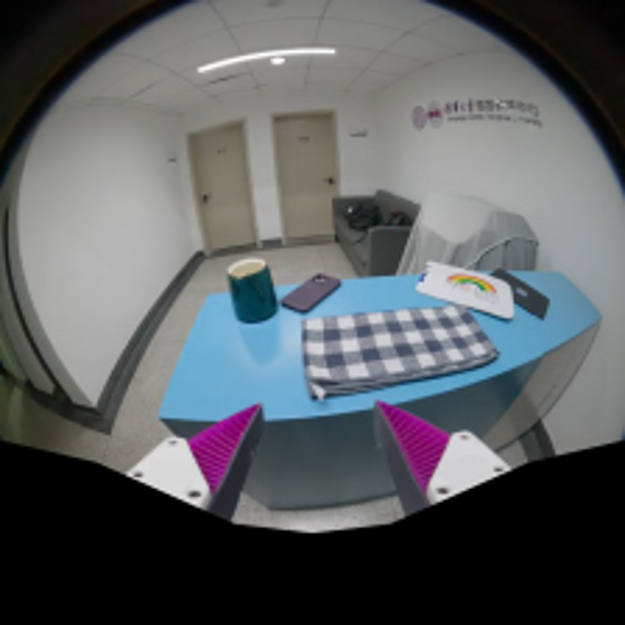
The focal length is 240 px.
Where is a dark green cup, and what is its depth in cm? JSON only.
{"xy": [249, 288], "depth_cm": 49.2}
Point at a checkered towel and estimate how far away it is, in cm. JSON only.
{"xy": [397, 344], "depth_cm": 43.0}
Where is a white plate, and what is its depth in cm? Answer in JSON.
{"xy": [481, 285], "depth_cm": 58.3}
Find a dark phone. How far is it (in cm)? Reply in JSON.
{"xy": [311, 291], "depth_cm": 61.0}
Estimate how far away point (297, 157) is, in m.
3.152
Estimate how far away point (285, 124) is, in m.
2.830
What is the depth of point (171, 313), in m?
2.391
